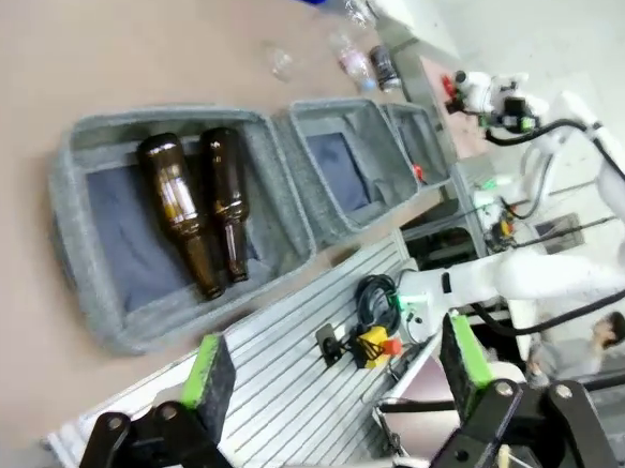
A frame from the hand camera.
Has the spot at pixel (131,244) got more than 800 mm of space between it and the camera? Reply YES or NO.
NO

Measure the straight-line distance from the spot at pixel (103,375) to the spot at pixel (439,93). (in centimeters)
200.4 cm

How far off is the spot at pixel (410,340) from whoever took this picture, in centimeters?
101.6 cm

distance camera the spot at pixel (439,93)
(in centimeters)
190.0 cm

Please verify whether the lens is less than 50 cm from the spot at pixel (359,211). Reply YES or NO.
NO

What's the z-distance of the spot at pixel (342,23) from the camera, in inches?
23.1 in

